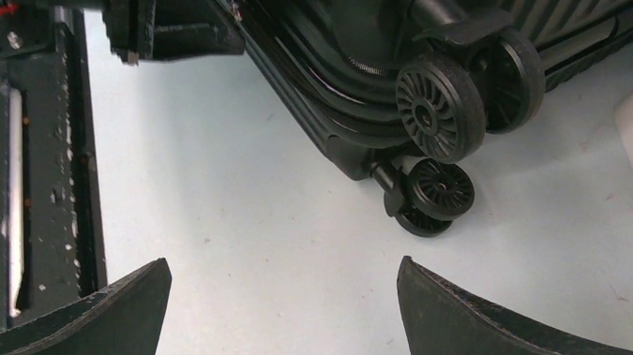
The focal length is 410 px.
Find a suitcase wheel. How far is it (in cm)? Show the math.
Pixel: (438, 97)
Edges: (414, 60), (466, 154)
Apparent size = sqrt((466 - 414)^2 + (154 - 60)^2) = 107 px
True size ≈ 4.3 cm
Depth = focal length * true size / apparent size = 410 * 4.3 / 107 = 16.5 cm
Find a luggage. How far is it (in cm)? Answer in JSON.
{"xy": [402, 77], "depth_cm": 17.7}
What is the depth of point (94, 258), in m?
0.348
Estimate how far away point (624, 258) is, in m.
0.326
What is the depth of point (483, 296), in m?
0.319
